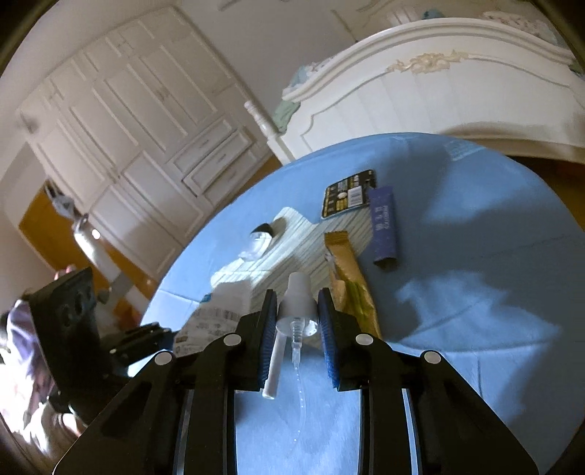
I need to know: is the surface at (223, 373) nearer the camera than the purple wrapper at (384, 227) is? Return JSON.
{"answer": true}
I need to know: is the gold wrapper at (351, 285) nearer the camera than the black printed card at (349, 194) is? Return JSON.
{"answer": true}
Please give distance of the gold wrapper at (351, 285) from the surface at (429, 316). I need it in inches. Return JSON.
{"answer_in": 2.4}
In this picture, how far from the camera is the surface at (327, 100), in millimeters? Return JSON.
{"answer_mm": 868}
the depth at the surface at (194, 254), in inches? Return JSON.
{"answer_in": 14.7}
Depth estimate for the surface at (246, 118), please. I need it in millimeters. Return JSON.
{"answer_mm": 2315}
